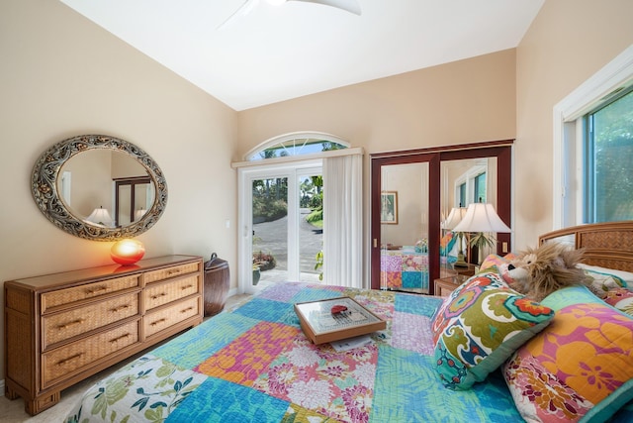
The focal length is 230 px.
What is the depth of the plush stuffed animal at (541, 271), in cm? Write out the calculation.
Edges: (504, 275), (583, 252)
Real size ≈ 35.5 cm
Size in pixels = √((583 − 504)² + (275 − 252)²) = 82 px
Distance = focal length × real size / size in pixels = 230 × 35.5 / 82 = 99.6 cm
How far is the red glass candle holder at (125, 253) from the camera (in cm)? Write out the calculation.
Edges: (110, 252), (145, 252)
Real size ≈ 32.1 cm
Size in pixels = 145 − 110 = 35 px
Distance = focal length × real size / size in pixels = 230 × 32.1 / 35 = 210.9 cm
